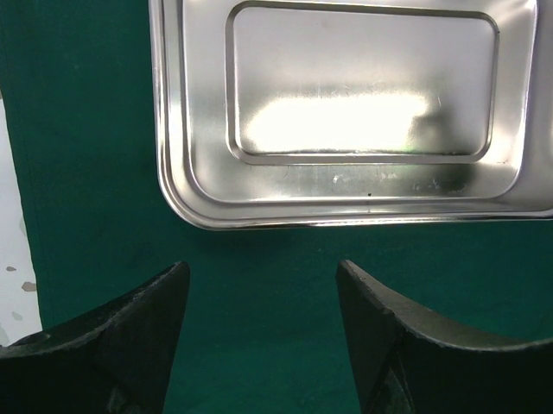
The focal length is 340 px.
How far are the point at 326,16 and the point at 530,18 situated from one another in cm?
13.4

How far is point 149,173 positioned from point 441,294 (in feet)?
0.689

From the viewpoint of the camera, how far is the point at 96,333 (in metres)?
0.075

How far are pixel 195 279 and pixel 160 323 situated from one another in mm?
105

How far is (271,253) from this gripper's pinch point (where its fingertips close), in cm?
6.9

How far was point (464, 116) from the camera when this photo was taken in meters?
0.220

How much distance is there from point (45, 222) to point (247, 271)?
0.124 m

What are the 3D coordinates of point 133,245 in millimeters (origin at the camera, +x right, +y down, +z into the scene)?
(-91, 22, 206)

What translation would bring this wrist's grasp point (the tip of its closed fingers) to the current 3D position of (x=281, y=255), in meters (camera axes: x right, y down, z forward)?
(0.008, 0.005, 0.070)

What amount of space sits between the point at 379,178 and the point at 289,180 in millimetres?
59

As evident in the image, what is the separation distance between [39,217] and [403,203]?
8.89 inches

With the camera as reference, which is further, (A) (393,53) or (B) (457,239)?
(B) (457,239)

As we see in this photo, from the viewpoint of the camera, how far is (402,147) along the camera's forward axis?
8.59 inches

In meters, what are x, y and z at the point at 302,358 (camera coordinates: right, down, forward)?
(0.014, 0.102, 0.229)

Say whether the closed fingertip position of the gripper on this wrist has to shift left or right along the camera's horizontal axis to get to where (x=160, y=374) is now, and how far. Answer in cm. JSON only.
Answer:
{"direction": "left", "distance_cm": 3.2}

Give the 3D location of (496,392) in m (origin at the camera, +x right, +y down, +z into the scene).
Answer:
(0.031, 0.027, 0.048)

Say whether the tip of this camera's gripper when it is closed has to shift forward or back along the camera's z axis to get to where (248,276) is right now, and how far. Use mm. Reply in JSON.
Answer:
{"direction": "forward", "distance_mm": 69}

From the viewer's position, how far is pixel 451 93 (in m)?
0.217

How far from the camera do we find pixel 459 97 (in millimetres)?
218

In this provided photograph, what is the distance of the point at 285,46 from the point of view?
0.201 metres

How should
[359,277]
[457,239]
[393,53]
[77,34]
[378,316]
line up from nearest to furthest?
[378,316] → [359,277] → [77,34] → [393,53] → [457,239]

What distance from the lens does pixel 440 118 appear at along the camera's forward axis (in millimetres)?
218

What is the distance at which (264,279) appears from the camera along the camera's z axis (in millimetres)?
219

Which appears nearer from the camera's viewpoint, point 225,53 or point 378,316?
point 378,316

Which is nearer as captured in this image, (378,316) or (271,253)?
(378,316)

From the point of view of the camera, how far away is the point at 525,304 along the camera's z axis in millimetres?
244

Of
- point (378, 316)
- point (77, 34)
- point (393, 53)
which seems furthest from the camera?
point (393, 53)
